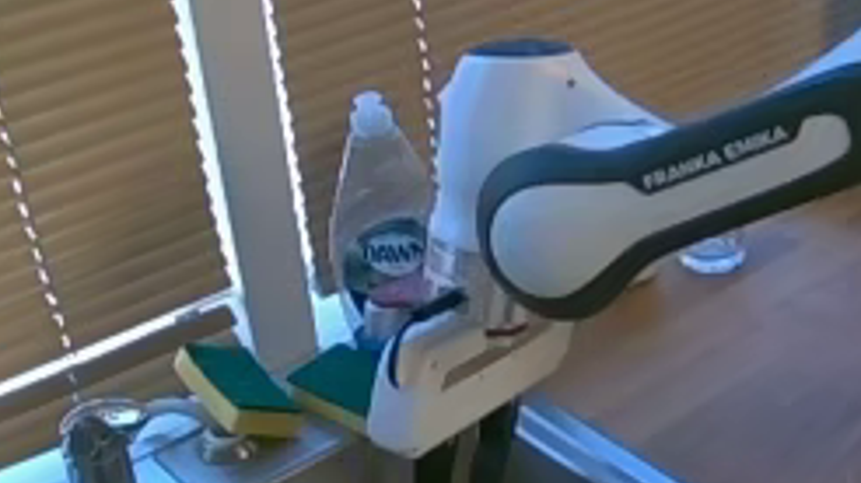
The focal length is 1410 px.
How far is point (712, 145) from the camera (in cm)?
74.7
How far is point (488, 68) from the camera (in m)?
0.86
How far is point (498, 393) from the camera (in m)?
0.96
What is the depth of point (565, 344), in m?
1.03
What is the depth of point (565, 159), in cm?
77.6
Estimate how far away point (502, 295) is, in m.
0.90
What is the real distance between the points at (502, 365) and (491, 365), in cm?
1.5
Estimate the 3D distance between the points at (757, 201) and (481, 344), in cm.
25.6
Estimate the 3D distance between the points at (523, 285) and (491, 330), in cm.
14.2
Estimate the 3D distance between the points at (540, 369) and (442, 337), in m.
0.14
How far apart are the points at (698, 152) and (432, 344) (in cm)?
23.0
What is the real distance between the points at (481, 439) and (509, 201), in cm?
28.2
